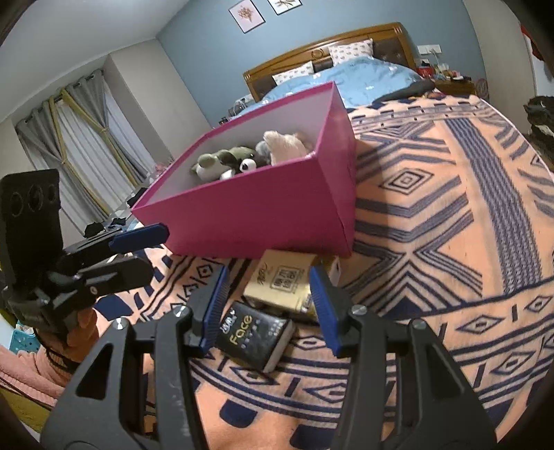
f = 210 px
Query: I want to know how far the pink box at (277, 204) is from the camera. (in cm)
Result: 15.8
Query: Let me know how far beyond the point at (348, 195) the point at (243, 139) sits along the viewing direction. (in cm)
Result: 20.0
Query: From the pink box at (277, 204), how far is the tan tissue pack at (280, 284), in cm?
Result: 6.4
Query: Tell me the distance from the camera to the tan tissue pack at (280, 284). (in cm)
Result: 16.5
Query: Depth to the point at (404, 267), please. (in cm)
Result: 14.2
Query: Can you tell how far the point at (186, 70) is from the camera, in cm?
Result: 216.7
